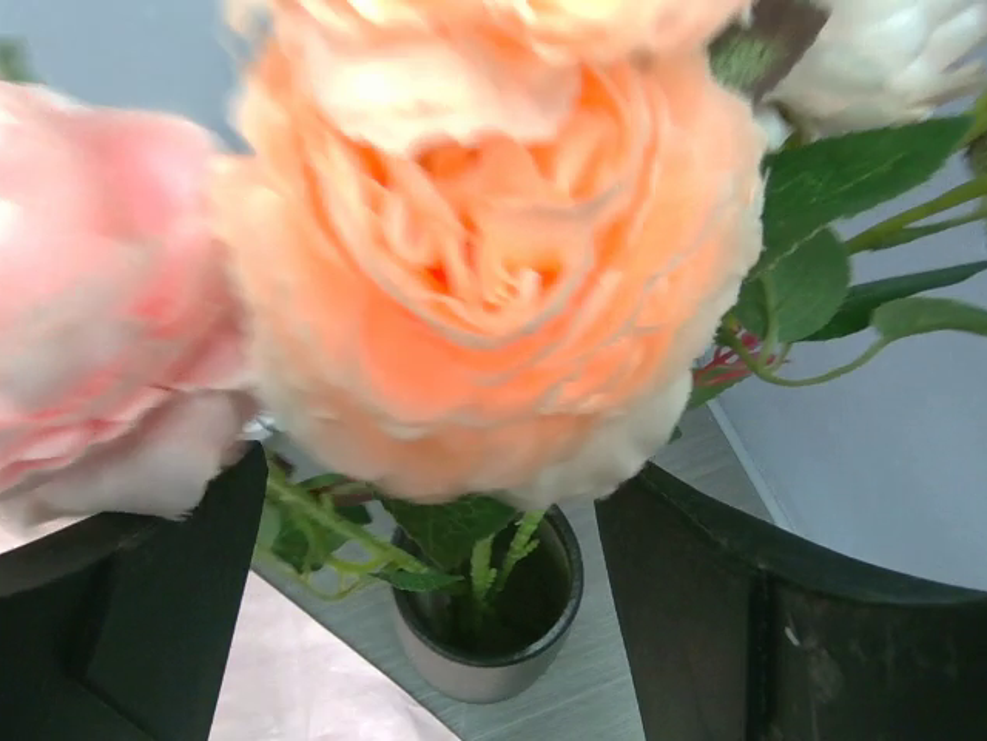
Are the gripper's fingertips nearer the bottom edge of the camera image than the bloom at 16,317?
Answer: Yes.
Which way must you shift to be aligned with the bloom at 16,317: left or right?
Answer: Measured against the claw, the bloom at 16,317 lies left.
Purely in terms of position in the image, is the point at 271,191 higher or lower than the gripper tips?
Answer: In the image, the point at 271,191 appears higher than the gripper tips.
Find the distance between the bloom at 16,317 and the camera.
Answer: The distance from the camera to the bloom at 16,317 is 77 millimetres.
